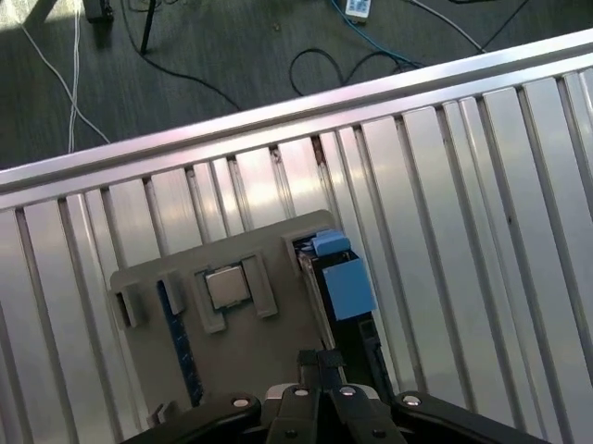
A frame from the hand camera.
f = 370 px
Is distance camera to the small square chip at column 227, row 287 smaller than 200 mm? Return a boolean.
false
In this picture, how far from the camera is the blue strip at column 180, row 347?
305 mm
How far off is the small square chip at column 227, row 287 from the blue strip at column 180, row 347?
62 mm
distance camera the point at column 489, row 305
341 mm
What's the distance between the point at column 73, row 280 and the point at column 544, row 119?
464 mm
